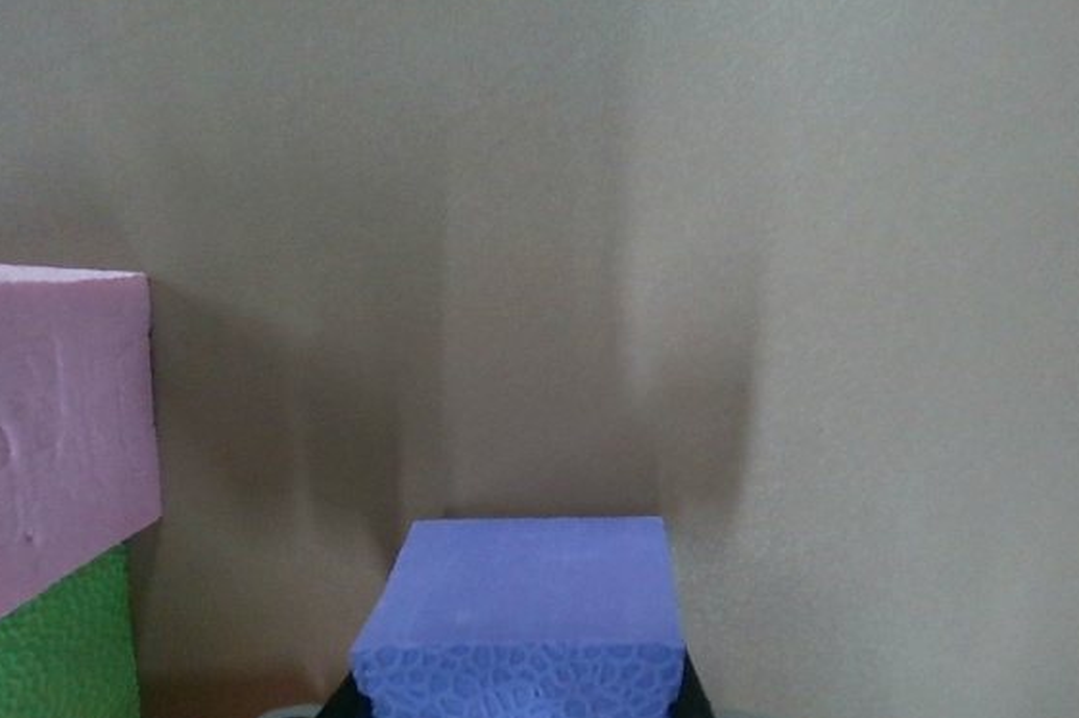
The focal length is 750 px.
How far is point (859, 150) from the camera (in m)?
0.163
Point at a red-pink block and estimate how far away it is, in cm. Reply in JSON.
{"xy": [56, 432], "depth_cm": 14.8}
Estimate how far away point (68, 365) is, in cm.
15.0
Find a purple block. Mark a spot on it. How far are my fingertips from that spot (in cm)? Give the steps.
Where the fingertips would meet: pixel (529, 698), depth ~ 16.4 cm
Purple block: pixel (521, 647), depth ~ 12.8 cm
Forward = object depth - fingertip depth = 12.8 - 16.4 = -3.6 cm
Right of the fingertips ~ 0.1 cm
Down from the fingertips ~ -2.2 cm
Total distance = sqrt(forward**2 + right**2 + down**2) = sqrt((-3.6)**2 + 0.1**2 + (-2.2)**2) = 4.2 cm
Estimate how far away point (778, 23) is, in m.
0.158
